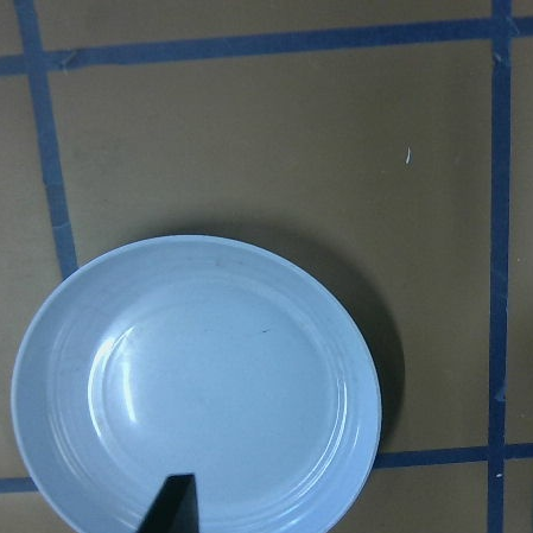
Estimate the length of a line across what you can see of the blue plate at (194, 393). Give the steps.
Actual span ≈ 20.0 cm
Opposite edges: (16, 359), (378, 441)
Span in the image = √((378 − 16)² + (441 − 359)²) = 371 px
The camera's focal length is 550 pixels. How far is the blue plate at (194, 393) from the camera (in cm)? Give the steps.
Distance from the camera = focal length × actual span ÷ span in the image = 550 × 20.0 ÷ 371 = 29.6 cm
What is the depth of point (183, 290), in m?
0.30
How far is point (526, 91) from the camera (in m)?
0.29
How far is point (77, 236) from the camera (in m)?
0.30
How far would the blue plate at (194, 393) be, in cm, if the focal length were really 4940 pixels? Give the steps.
Distance from the camera = focal length × actual span ÷ span in the image = 4940 × 20.0 ÷ 371 = 266.3 cm
